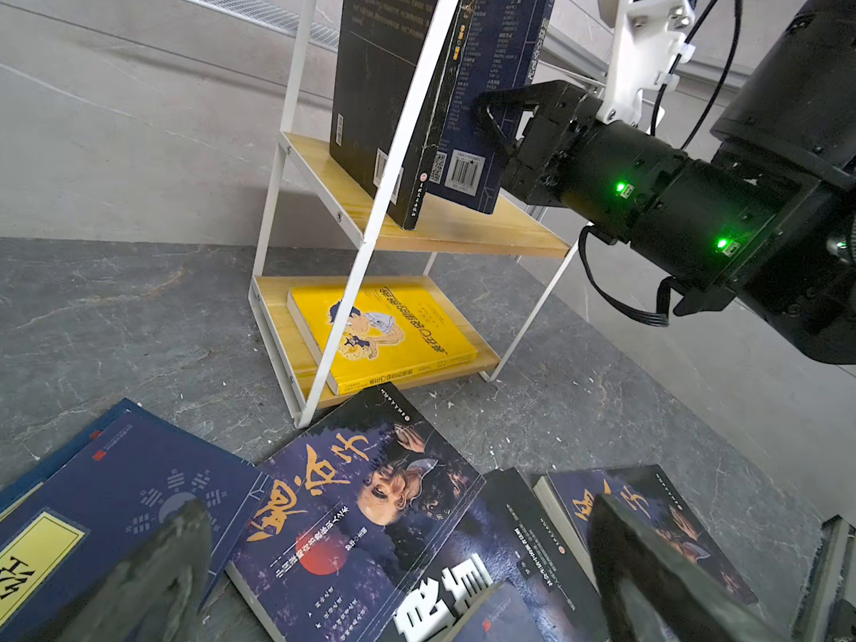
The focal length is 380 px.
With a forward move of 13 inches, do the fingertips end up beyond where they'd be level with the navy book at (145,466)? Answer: yes
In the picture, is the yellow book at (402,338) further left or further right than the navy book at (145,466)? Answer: right
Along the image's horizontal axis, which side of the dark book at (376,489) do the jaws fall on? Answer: right
